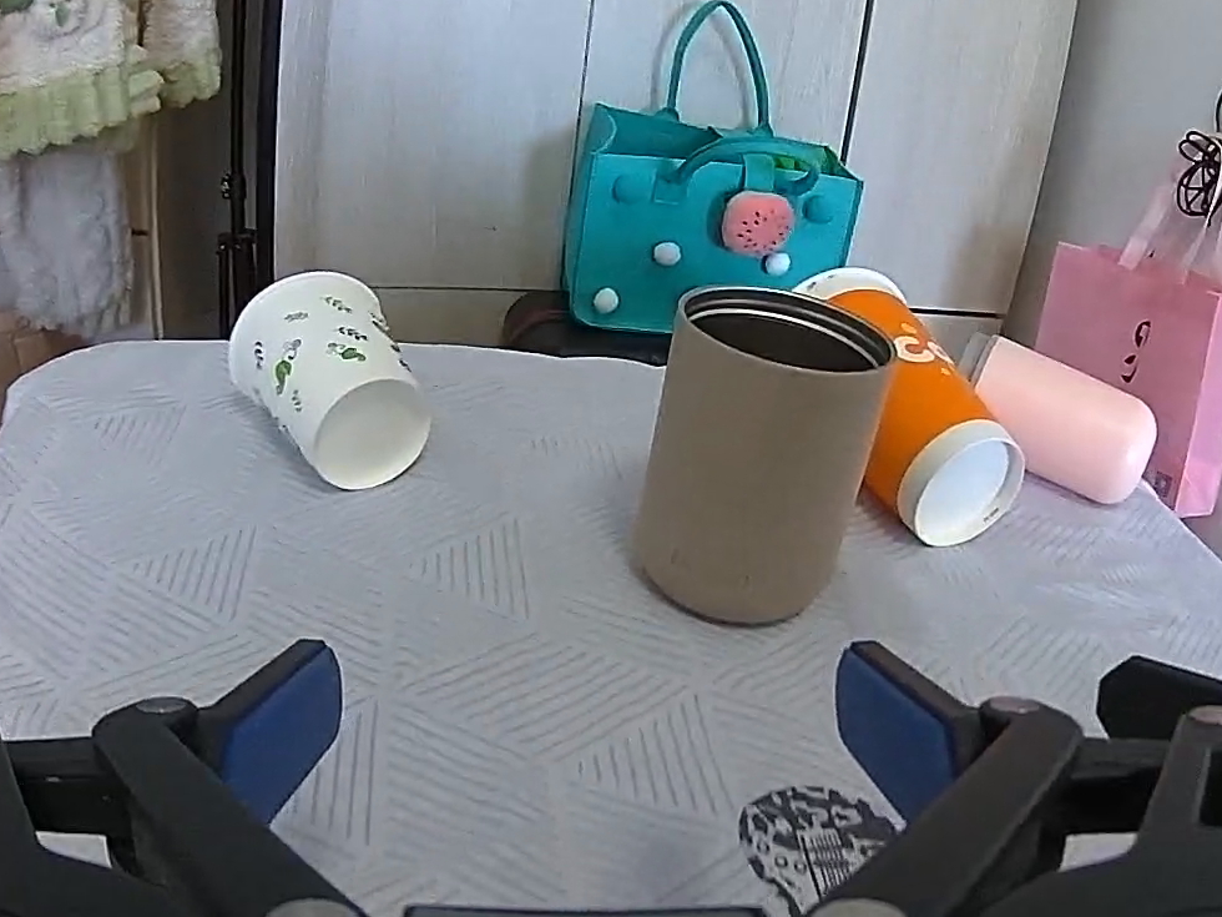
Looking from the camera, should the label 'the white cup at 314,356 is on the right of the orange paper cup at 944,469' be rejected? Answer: yes
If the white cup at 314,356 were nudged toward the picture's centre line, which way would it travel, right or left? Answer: right
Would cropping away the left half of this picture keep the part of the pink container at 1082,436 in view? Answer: yes
